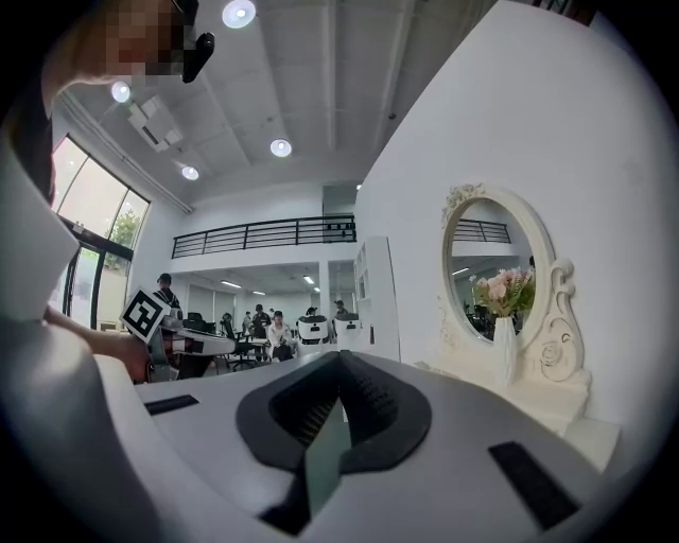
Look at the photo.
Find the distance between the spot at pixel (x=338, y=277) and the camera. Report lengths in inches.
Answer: 183.3 inches
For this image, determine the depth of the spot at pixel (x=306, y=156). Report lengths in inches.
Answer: 172.1 inches
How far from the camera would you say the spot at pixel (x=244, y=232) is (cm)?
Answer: 390.9 centimeters
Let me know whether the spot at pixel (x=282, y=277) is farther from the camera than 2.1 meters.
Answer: Yes
